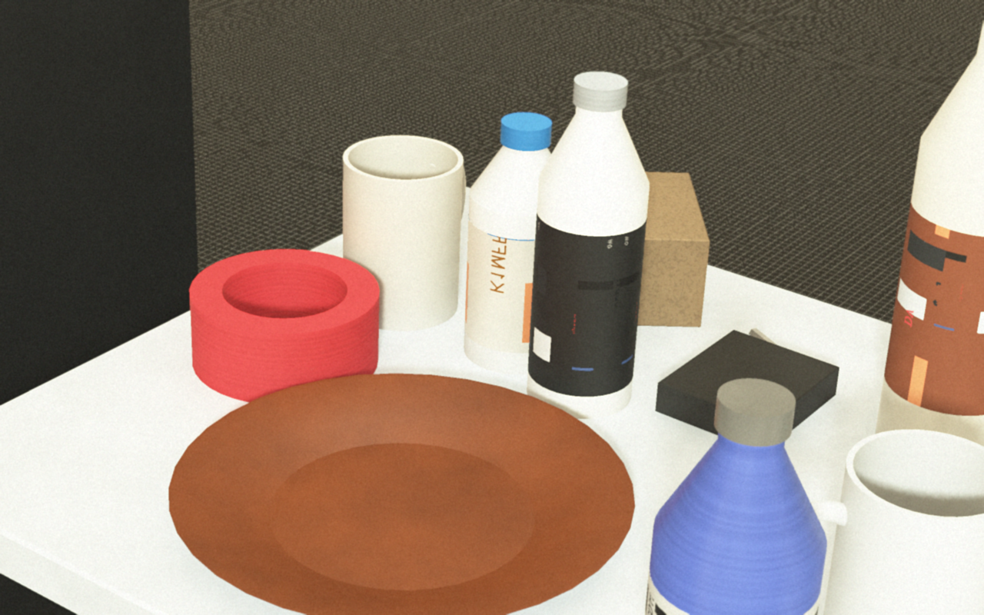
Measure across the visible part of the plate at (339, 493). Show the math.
Real span ≈ 24.6 cm
Endpoints: (168, 493), (633, 493)
Span in pixels = 633 − 168 = 465 px
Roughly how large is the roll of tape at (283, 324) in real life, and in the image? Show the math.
Real span ≈ 11.2 cm
Endpoints: (190, 328), (378, 321)
Span in pixels = √((378 − 190)² + (328 − 321)²) = 188 px
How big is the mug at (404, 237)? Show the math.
Real span ≈ 12.8 cm
Endpoints: (404, 135), (404, 330)
Span in pixels = 330 − 135 = 195 px
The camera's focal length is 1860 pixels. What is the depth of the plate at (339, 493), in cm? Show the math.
Depth = focal length × real span / span in pixels = 1860 × 24.6 / 465 = 98.4 cm
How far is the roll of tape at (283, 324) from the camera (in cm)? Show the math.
Depth = focal length × real span / span in pixels = 1860 × 11.2 / 188 = 110.8 cm
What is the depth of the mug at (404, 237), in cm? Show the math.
Depth = focal length × real span / span in pixels = 1860 × 12.8 / 195 = 122.1 cm
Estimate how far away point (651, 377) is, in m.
1.15
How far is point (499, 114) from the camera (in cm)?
333.3
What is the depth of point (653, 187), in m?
1.26
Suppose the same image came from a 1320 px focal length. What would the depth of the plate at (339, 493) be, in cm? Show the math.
Depth = focal length × real span / span in pixels = 1320 × 24.6 / 465 = 69.8 cm
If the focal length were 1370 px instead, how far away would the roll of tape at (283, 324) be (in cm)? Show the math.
Depth = focal length × real span / span in pixels = 1370 × 11.2 / 188 = 81.6 cm
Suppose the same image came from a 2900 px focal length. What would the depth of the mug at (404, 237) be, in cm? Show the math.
Depth = focal length × real span / span in pixels = 2900 × 12.8 / 195 = 190.4 cm
